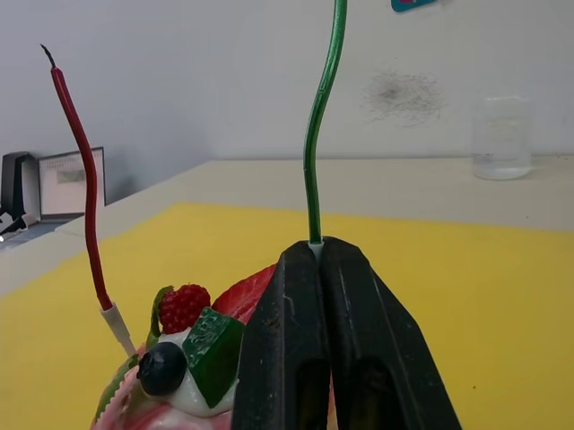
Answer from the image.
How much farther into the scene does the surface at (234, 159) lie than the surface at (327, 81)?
0.742m
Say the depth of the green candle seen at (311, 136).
0.096m
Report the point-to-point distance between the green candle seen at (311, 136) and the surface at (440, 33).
0.510m
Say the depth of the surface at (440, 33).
0.496m
